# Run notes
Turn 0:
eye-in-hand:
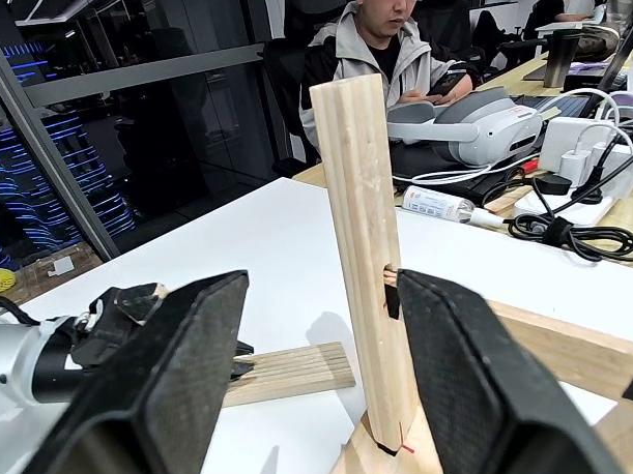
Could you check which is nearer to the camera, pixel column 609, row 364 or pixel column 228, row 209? Pixel column 609, row 364.
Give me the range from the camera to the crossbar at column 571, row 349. 122 millimeters.
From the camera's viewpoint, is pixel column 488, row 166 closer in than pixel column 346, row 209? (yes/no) No.
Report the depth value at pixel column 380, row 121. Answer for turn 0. 155 millimeters.
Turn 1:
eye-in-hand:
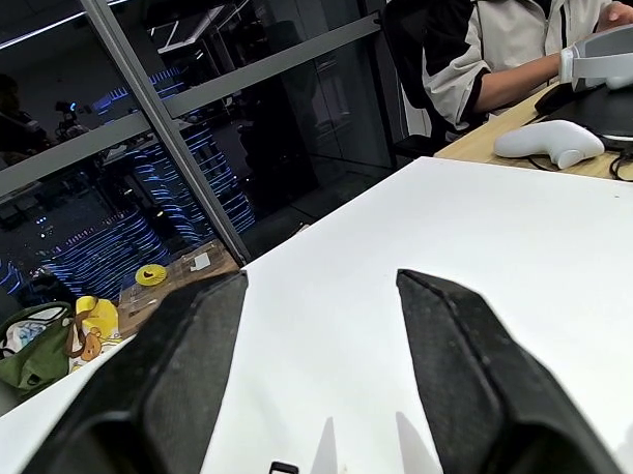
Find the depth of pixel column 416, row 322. 84 millimeters.
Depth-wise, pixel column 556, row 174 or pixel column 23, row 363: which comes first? Pixel column 556, row 174.
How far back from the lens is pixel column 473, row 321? 62 millimeters.
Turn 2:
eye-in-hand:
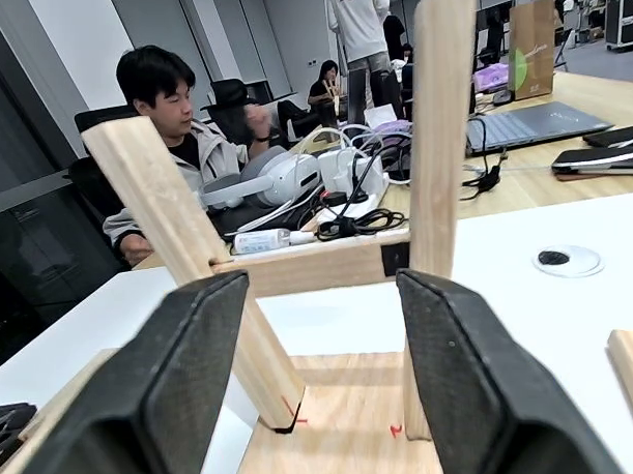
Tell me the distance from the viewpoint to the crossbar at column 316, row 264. 175 millimeters.
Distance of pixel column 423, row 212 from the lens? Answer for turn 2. 135 millimeters.
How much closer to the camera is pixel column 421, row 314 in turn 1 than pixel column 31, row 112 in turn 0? 992 millimeters.
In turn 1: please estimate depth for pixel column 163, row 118 1160 millimeters.
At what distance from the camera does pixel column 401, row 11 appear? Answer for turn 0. 944 millimeters.
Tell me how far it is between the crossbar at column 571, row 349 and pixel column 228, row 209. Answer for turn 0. 549 millimeters.
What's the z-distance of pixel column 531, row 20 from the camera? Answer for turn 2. 967 millimeters.
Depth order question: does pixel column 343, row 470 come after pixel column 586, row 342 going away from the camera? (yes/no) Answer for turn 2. No.
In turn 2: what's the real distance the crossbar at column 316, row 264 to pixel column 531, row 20 1215 millimeters.
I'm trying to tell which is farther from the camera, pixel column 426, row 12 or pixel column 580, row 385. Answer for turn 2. Pixel column 580, row 385.
